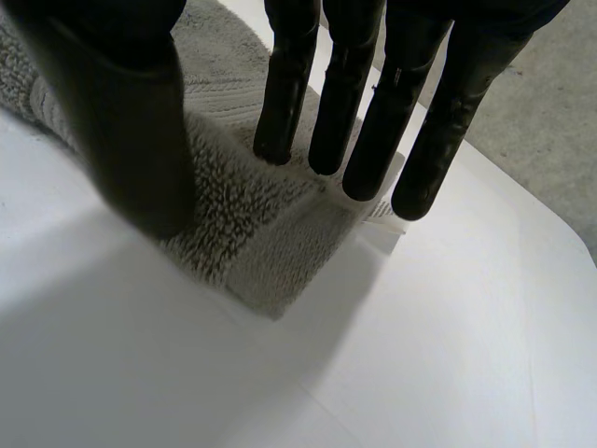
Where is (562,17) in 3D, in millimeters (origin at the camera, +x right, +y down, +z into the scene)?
(342, -260, 466)

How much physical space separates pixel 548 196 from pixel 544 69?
181 millimetres

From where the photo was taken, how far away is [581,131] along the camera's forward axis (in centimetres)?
49.8

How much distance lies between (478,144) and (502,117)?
4.9 cm

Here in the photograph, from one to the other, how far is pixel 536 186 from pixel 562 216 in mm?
59

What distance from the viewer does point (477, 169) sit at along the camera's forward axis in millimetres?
469

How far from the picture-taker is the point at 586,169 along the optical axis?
51.1 centimetres

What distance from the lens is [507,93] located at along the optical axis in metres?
0.521

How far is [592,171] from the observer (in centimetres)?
50.8

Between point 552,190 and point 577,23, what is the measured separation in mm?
221

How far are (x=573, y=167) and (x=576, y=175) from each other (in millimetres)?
12

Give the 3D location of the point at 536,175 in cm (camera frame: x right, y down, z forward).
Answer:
(35.9, -6.8, 54.1)

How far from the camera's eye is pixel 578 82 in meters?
0.481

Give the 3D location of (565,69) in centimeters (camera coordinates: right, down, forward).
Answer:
(35.9, -20.1, 48.3)

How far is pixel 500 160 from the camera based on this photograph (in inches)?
21.91

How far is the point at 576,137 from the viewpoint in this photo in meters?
0.503

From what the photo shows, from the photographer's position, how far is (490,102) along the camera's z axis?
21.06 inches
